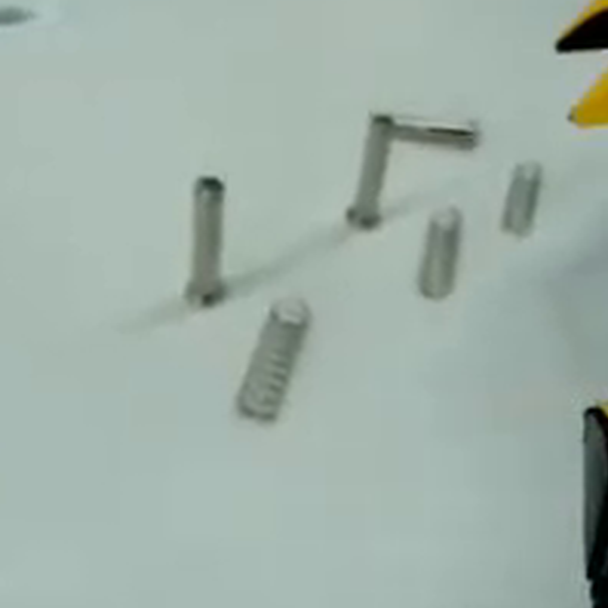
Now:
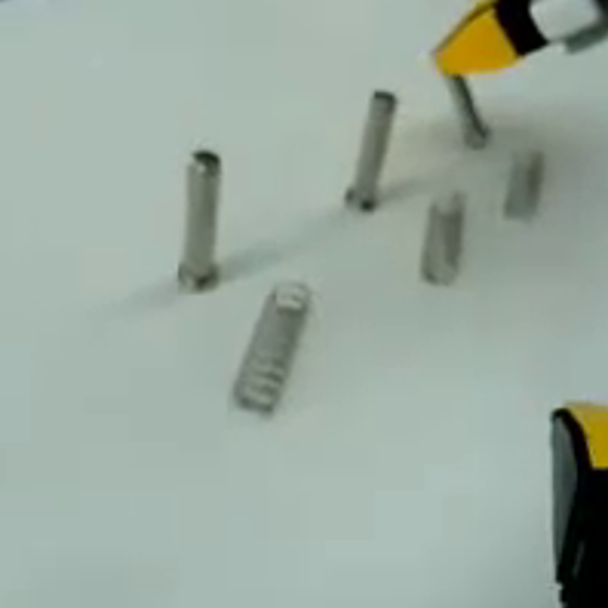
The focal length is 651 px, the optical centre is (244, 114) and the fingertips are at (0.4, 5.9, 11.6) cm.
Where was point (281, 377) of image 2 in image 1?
[282, 389]
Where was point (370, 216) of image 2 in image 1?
[369, 233]
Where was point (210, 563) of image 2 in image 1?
[212, 561]
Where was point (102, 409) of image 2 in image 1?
[112, 420]
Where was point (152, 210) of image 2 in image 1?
[157, 230]
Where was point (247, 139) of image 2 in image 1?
[249, 163]
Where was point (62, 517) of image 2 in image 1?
[73, 519]
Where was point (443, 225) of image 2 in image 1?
[441, 240]
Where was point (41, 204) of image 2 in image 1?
[54, 226]
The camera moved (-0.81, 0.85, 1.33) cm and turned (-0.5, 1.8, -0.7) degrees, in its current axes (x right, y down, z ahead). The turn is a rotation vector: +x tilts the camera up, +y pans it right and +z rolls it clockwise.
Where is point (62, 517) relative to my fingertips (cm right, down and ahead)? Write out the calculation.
Same point in image 1: (73, 519)
Lens distortion: too large to triangulate
Depth ≈ 16.1 cm
Right of the camera ≈ -5.4 cm
Down from the camera ≈ 12.0 cm
Offset = (right, down, depth) - fingertips = (-5.4, 12.0, 16.1) - (0.4, 5.9, 11.6) = (-5.8, 6.1, 4.5) cm
Is that point where the fingertips would close? no
